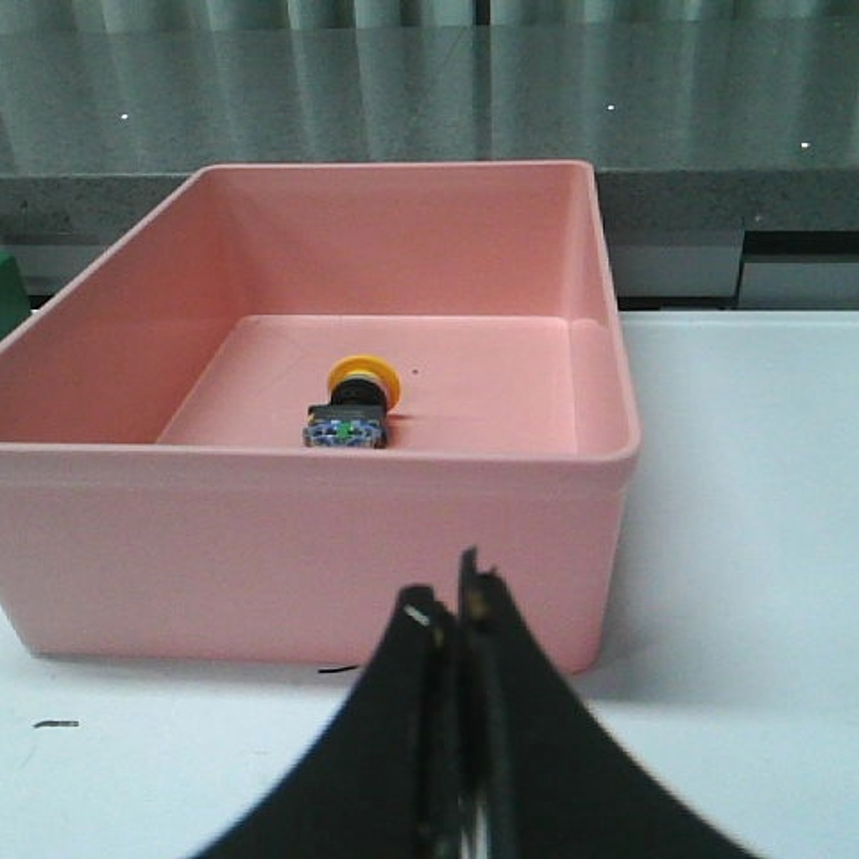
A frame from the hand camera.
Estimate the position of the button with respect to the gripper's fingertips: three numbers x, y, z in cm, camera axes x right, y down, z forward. (-4.6, -3.4, 31.8)
